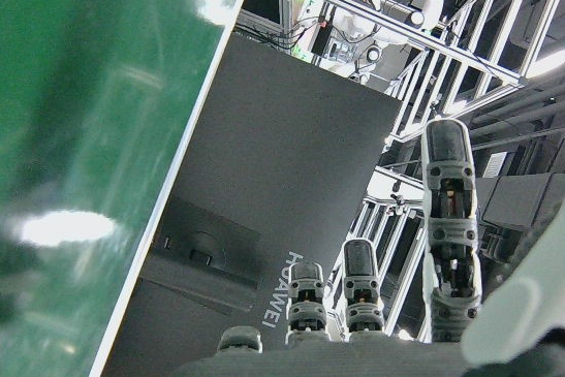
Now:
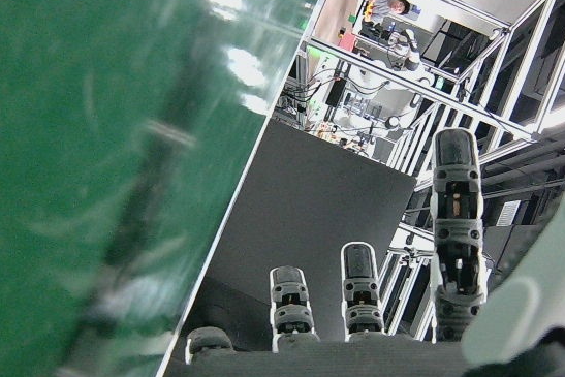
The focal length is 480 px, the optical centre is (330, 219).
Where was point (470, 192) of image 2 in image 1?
moved
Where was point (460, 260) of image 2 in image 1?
moved
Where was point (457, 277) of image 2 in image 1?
moved
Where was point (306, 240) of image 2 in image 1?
[291, 165]
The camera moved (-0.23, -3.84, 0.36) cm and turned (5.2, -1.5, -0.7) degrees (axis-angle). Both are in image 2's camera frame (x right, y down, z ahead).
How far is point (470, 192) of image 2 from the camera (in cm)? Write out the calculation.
In image 1: it moved, so can't triangulate
Depth by eye ≈ 17.4 cm
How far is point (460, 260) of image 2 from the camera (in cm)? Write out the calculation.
In image 1: it moved, so can't triangulate
Depth by eye ≈ 18.5 cm
